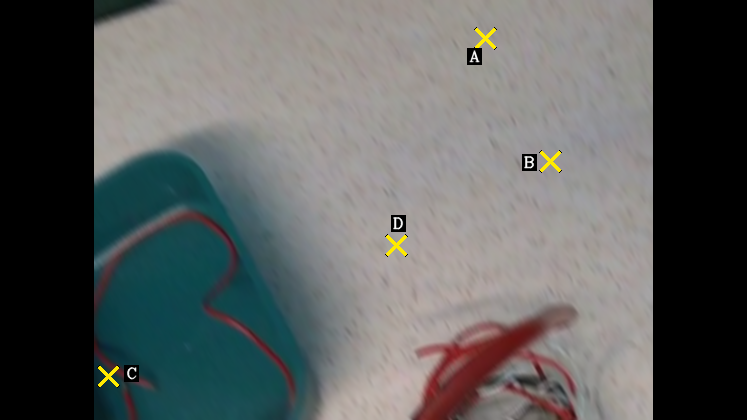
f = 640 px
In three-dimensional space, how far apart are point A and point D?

about 19.1cm

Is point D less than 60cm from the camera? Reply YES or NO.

YES

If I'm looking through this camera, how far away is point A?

about 53.1cm

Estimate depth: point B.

about 46.9cm

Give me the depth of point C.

about 46.2cm

